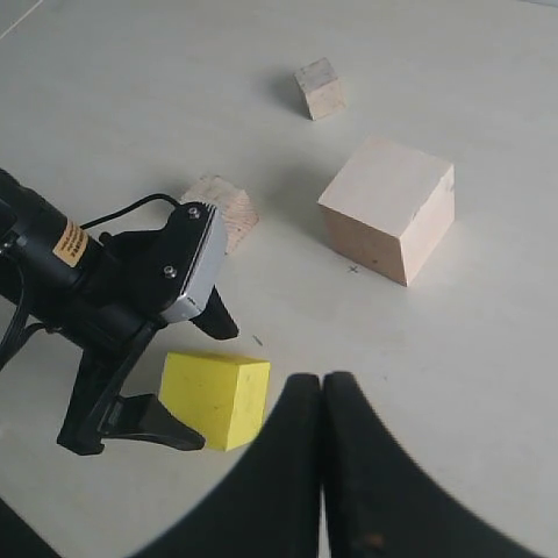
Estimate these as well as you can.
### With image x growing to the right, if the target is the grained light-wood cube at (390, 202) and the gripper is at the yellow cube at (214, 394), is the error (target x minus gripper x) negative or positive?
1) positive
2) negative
1

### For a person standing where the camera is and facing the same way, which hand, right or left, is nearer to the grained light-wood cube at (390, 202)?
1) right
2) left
1

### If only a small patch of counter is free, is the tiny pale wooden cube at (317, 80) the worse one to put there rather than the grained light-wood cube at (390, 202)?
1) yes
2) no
2

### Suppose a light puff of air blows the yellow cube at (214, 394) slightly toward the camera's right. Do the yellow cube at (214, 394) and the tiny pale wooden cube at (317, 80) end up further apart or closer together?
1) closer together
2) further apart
1

